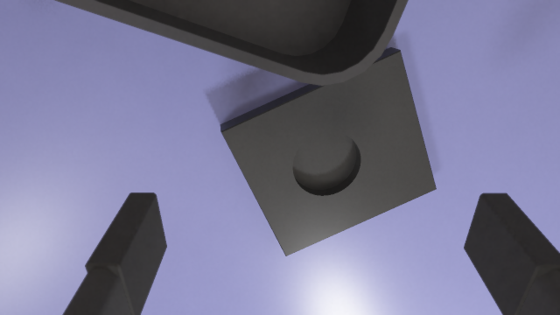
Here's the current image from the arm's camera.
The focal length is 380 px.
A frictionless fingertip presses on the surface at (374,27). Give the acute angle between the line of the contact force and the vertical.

90°

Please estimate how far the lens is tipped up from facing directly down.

25°

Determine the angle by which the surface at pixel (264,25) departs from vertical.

90°

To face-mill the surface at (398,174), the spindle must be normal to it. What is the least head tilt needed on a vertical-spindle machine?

0°

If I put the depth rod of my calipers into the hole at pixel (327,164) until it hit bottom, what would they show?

0.6 cm

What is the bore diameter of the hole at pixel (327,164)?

3.3 cm

